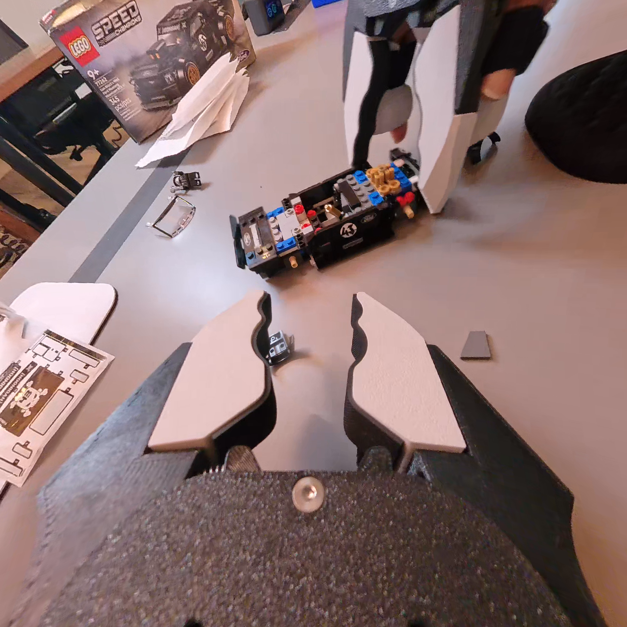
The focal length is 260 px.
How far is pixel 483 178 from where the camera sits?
20.9 cm

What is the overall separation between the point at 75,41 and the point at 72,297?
34.1 cm

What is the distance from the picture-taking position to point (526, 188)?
0.19 meters

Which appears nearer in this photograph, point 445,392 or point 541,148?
point 445,392

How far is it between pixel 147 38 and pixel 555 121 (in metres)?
0.52

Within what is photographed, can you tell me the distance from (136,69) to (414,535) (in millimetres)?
597

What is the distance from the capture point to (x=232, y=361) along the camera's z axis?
0.08 metres

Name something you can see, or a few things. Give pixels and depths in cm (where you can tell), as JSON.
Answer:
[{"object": "set box", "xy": [152, 64], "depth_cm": 39.7}, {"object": "half-built car", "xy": [322, 225], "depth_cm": 20.4}, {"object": "flat grey wedge tile", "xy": [476, 346], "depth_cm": 15.2}, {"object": "clear windscreen", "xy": [174, 217]}, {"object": "grey table", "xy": [508, 271], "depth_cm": 16.9}]

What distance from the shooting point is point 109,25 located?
34.8 centimetres

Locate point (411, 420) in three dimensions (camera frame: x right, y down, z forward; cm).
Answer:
(2.5, 2.7, 6.7)

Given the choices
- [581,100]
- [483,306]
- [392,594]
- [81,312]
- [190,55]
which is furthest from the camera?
[190,55]

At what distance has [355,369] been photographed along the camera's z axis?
8.2 cm

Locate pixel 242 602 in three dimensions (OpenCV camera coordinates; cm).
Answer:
(-1.0, 4.1, 3.7)

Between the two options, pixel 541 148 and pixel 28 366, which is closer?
pixel 541 148

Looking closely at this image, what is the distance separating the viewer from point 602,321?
0.14m

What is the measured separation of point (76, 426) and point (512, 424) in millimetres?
298

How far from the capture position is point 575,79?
20.2 centimetres

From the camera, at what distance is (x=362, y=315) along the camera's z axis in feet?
0.35
